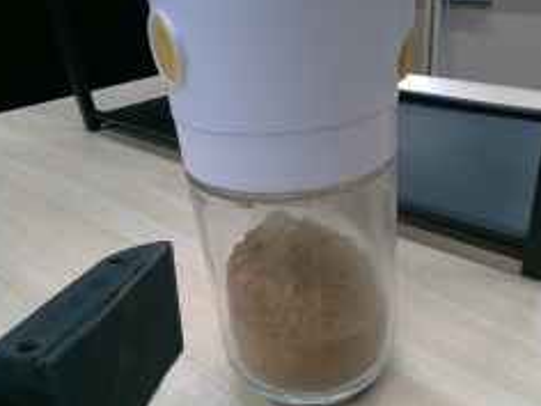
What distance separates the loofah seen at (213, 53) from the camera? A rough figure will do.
No loofah in view, so I can't say.

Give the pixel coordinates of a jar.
(299, 184)

